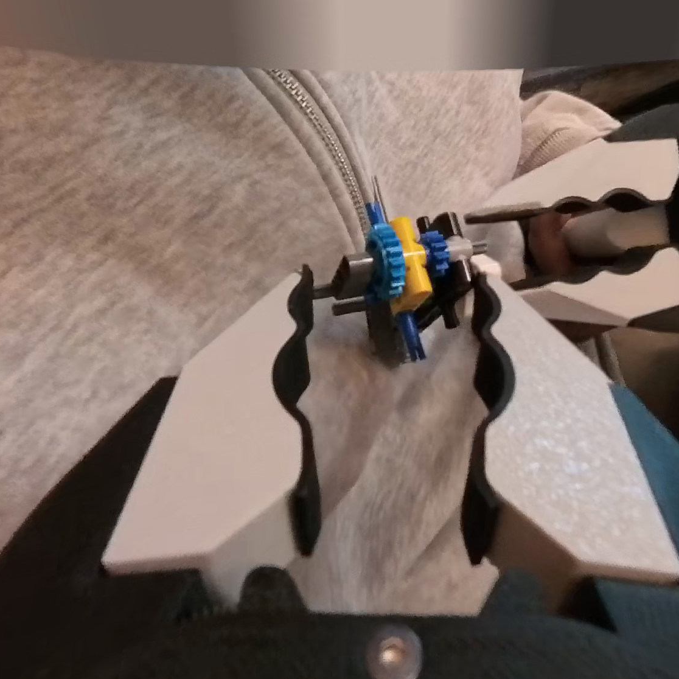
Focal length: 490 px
[request] Of the surface at 626,106 and the surface at 311,106, which one is farther from the camera?
[reply] The surface at 626,106.
[request] As seen in the photo, which lies farther from the camera: the surface at 536,264 or the surface at 412,524?
[reply] The surface at 536,264.
[request] Which one is closer up, the surface at 612,165 or the surface at 23,511?
[reply] The surface at 23,511.
